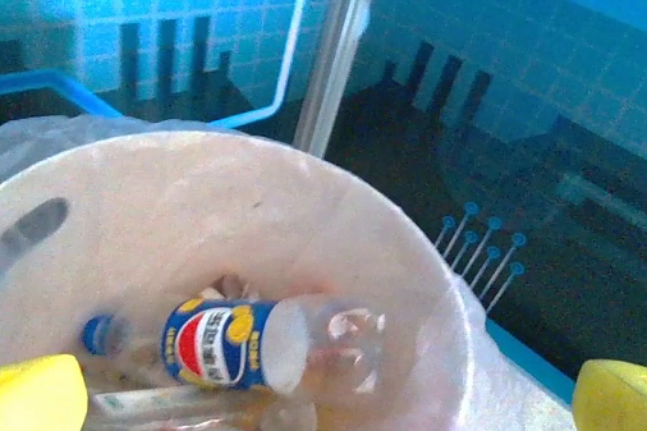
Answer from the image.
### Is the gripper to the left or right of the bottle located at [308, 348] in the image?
right

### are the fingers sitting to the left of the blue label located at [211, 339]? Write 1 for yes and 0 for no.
0

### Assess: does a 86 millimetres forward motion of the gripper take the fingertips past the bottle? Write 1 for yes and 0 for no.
0

